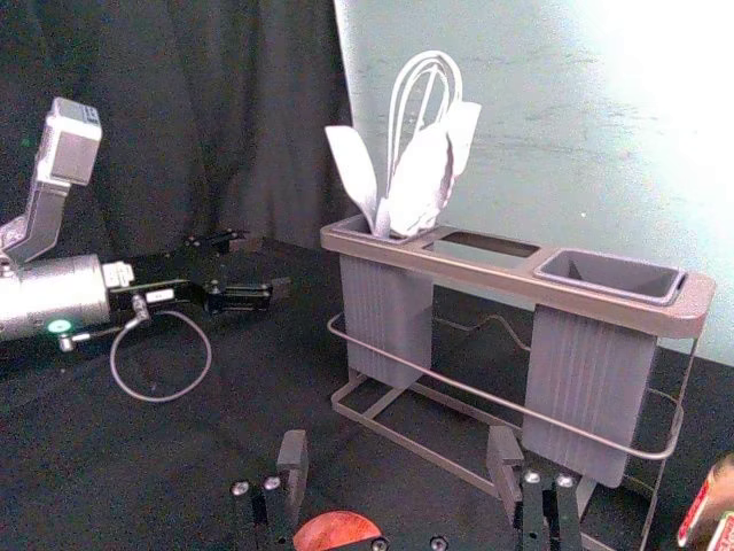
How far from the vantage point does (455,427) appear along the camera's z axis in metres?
0.37

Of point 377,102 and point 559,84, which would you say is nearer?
point 559,84

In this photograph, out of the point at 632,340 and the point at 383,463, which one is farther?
the point at 383,463

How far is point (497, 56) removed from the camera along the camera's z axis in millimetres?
751

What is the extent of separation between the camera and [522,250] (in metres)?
0.29

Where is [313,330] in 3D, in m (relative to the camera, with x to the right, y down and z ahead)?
(-0.060, 0.061, 0.515)

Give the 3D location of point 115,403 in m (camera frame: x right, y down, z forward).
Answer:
(-0.231, 0.117, 0.413)

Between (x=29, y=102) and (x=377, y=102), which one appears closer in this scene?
(x=29, y=102)

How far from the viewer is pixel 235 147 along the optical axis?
89.0cm

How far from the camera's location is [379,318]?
33.3 cm

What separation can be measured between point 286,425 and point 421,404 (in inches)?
4.62

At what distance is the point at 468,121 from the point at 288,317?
336mm

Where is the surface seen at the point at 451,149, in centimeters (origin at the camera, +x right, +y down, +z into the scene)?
(5.1, -7.7, 27.3)

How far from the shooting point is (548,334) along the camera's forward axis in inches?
9.78

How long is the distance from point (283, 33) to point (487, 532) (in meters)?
0.88

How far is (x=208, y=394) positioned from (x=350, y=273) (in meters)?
0.20

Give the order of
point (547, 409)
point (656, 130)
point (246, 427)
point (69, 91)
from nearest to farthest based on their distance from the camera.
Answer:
point (547, 409) < point (246, 427) < point (656, 130) < point (69, 91)

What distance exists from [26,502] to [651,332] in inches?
16.43

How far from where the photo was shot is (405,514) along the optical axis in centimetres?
29.7

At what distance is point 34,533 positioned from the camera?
30.2 centimetres

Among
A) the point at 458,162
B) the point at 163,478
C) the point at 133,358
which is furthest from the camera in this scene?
the point at 133,358

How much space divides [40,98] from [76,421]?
1.745ft

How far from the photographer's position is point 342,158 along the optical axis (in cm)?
33.4
